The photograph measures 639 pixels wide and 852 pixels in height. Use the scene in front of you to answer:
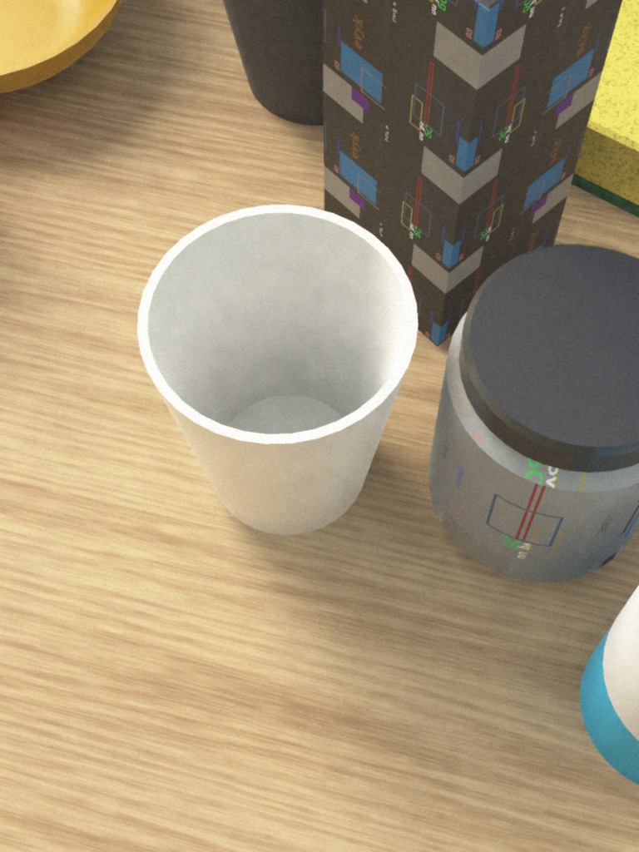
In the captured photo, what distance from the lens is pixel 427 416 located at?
466mm

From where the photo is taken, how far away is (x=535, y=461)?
1.173 feet

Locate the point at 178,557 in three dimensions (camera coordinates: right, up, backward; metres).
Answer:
(-0.052, -0.048, -0.441)

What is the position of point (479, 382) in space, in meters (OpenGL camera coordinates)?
(0.047, 0.013, -0.353)

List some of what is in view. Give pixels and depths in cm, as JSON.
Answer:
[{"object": "jar", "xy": [543, 416], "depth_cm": 34.7}]

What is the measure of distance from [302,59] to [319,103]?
3.2 cm

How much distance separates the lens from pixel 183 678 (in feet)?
1.379

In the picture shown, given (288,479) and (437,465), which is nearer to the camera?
(288,479)

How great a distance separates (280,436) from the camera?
348 millimetres

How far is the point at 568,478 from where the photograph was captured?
1.171 feet

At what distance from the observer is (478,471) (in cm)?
37.7

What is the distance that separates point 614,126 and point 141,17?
229mm

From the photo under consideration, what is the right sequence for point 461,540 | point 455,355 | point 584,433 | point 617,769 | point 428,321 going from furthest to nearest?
point 428,321
point 461,540
point 617,769
point 455,355
point 584,433

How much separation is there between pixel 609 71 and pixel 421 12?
17.4 cm

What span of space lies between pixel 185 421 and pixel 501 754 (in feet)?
0.523

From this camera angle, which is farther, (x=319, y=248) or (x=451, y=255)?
(x=451, y=255)

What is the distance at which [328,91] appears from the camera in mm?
417

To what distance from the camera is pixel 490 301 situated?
0.365 meters
